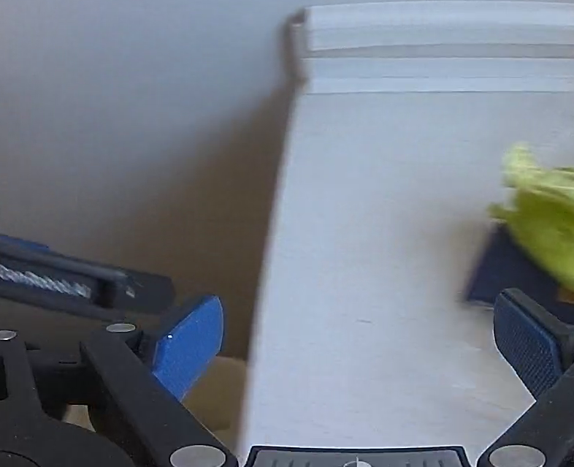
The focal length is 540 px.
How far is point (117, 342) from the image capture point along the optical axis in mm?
90

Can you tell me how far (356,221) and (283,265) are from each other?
0.051 metres

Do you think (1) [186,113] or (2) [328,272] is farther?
(1) [186,113]

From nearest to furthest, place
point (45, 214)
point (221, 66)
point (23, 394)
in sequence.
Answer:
1. point (23, 394)
2. point (221, 66)
3. point (45, 214)

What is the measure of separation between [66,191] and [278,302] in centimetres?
36.7

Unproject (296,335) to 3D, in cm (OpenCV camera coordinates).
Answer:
(0.4, 5.2, 27.3)

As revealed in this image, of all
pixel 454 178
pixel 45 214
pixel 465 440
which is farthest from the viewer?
pixel 45 214

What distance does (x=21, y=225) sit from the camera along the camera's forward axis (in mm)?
614

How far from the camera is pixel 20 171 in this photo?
0.542 metres

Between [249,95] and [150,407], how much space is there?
39.1 cm

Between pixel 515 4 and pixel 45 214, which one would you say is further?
pixel 45 214

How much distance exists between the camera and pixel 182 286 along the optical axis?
655mm

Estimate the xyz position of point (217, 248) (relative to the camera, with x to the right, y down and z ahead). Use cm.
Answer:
(-7.6, 1.8, 59.6)

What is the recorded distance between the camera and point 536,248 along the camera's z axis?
246mm

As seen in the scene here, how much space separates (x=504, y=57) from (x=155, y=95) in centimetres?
28.9

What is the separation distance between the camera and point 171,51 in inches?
16.26

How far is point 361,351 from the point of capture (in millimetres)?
262

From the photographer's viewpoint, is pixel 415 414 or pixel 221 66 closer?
pixel 415 414

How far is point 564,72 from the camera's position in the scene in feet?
1.188

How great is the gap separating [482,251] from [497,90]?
0.154 m

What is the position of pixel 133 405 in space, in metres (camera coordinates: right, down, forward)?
(-0.022, 0.024, 0.072)

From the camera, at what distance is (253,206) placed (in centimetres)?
53.8

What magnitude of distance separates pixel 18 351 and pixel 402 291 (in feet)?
0.731
